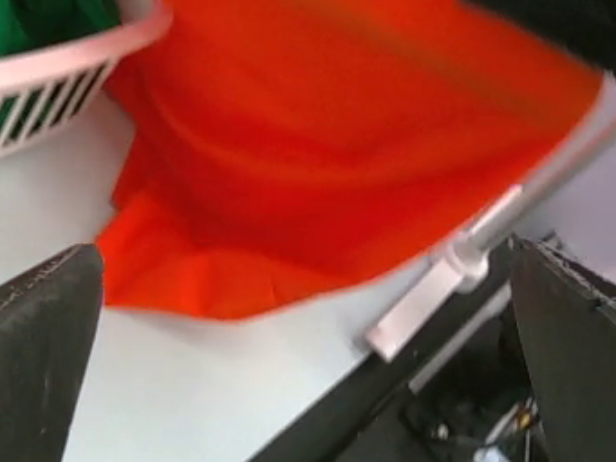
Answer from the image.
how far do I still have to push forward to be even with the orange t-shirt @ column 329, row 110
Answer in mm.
207 millimeters forward.
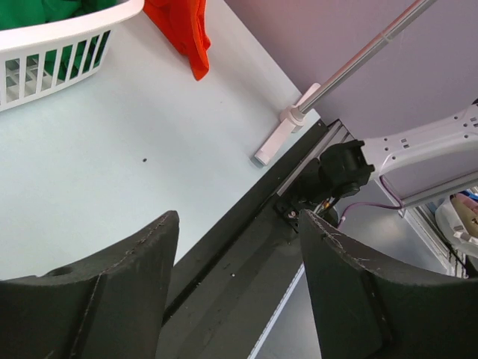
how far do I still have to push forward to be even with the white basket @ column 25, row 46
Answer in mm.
178 millimeters forward.
